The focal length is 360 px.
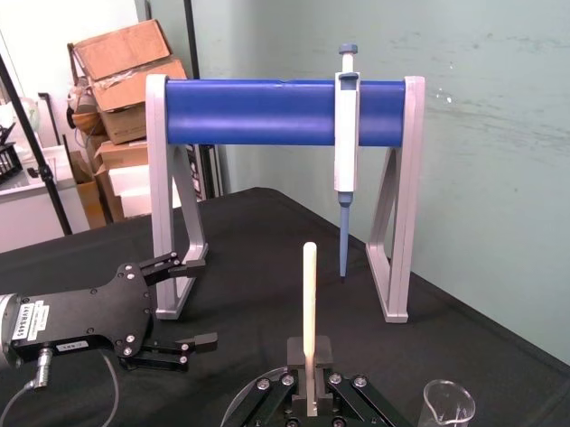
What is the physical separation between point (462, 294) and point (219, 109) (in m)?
0.685

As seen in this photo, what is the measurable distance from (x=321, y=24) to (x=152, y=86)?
0.693 m

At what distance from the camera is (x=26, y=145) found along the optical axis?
44.50 inches

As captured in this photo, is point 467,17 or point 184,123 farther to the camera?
point 467,17

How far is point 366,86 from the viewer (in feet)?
1.236

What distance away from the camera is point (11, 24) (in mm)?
1889

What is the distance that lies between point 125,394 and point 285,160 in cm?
99.3

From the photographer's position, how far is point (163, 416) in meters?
0.327

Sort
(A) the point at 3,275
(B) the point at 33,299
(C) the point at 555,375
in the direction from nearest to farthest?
1. (B) the point at 33,299
2. (C) the point at 555,375
3. (A) the point at 3,275

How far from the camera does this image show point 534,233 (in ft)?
2.053

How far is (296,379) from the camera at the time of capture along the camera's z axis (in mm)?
147

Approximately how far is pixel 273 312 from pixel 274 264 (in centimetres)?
10.6

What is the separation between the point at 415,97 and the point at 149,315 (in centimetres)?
33.2

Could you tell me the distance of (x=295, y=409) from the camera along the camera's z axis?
0.141 m

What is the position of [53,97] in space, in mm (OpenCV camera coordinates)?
(-1371, -691, 2107)

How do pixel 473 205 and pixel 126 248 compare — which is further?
pixel 473 205

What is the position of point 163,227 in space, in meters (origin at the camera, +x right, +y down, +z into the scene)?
(-0.139, 0.016, 0.407)

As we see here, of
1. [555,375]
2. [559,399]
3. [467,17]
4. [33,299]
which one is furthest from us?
[467,17]

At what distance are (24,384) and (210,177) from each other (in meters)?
1.305

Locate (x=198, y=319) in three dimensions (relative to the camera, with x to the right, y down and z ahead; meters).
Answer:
(-0.108, 0.132, 0.442)

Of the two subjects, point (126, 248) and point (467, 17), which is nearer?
point (126, 248)

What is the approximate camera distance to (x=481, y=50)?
0.621 meters

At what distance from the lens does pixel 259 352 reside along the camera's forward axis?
1.293ft
